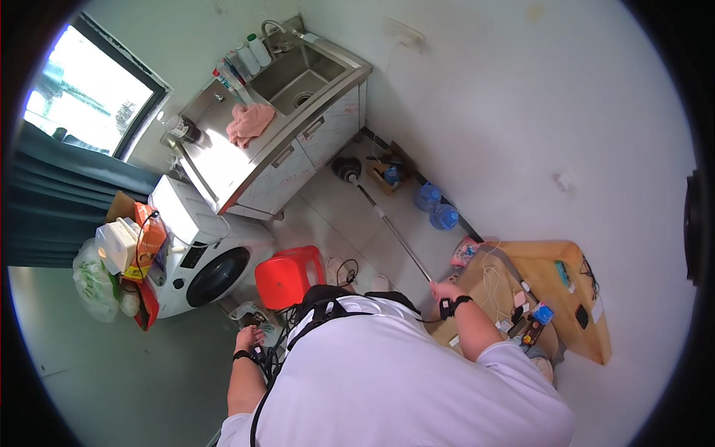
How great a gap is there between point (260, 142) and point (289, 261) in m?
0.55

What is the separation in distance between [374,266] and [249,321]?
2.896ft

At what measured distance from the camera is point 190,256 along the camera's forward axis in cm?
72.5

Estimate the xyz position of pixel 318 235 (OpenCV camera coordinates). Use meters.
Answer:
(-0.220, 0.051, 1.431)

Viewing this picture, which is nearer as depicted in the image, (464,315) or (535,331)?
(464,315)

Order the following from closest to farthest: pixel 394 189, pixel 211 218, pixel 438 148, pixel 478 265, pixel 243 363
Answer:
pixel 243 363, pixel 211 218, pixel 438 148, pixel 478 265, pixel 394 189

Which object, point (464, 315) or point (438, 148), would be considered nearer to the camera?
point (464, 315)

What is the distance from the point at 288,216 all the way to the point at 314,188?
0.25 m

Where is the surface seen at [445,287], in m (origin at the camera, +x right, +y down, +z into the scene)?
(0.282, 0.185, 0.649)

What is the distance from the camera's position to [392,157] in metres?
1.32

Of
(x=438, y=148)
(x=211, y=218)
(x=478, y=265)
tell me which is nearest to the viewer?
(x=211, y=218)

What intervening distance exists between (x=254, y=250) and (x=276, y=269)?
1.011 feet

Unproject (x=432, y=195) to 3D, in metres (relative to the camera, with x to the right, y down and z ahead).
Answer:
(0.440, -0.179, 1.209)

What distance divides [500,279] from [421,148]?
784 mm

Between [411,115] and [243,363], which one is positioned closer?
[243,363]

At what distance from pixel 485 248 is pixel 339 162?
1.05m

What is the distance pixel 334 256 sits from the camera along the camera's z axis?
142.2 centimetres

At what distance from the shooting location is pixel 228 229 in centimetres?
91.1

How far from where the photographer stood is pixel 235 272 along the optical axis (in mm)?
1190

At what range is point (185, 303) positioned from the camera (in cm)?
84.6

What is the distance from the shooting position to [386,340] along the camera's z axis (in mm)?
319

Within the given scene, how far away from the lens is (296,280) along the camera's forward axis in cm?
101.4

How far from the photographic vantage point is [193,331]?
845mm
